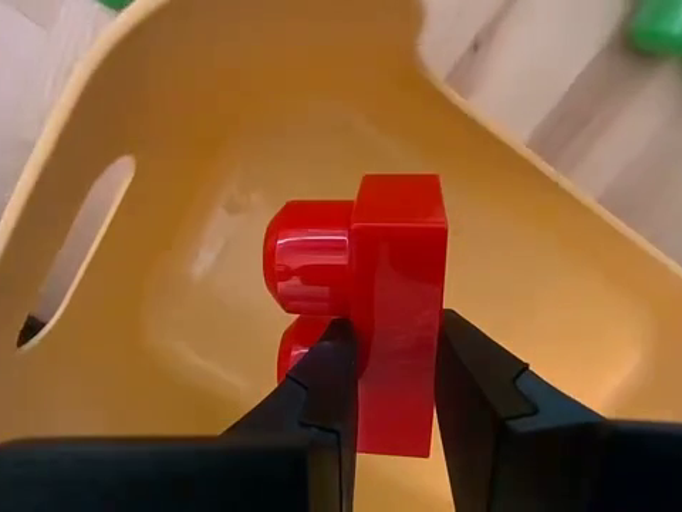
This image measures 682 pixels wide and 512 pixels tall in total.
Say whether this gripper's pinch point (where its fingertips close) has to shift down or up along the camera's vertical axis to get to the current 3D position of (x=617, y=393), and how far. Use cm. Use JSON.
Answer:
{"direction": "down", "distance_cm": 5.4}

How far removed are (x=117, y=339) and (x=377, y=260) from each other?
6.29 inches

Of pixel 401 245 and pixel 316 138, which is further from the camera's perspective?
pixel 316 138

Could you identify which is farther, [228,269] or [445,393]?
[228,269]

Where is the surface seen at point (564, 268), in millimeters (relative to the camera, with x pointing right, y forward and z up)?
(110, 227, -6)

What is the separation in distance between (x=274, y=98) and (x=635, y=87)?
6.16 inches

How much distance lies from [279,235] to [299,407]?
0.04 metres

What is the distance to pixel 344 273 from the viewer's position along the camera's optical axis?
3.73 inches

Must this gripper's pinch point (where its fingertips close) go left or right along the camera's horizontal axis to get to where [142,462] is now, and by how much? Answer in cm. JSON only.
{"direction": "left", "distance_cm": 2.4}

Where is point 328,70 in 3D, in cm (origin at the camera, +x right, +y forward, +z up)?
(-0.5, 17.5, 7.1)

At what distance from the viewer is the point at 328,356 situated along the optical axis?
8.0cm

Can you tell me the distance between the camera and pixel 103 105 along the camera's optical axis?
87 mm

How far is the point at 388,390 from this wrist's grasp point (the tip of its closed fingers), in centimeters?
1.6

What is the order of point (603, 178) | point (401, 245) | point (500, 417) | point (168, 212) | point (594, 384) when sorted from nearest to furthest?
point (500, 417)
point (401, 245)
point (168, 212)
point (603, 178)
point (594, 384)

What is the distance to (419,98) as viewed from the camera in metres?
0.19

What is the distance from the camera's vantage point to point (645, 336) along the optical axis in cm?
23.6

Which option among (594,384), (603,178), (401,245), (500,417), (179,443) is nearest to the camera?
(179,443)

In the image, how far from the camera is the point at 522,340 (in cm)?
24.0

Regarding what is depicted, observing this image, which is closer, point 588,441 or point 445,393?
point 588,441

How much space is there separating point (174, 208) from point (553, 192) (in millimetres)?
170

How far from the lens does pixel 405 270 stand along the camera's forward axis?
87mm

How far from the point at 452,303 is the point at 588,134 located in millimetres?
99

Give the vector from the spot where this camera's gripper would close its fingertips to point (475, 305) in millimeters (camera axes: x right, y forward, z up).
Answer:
(59, 122, -4)

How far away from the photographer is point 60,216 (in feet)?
0.32

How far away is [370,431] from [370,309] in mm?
29

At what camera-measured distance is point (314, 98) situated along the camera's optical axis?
0.19 metres

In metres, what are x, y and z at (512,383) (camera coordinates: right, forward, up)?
(0.026, 0.070, -0.019)
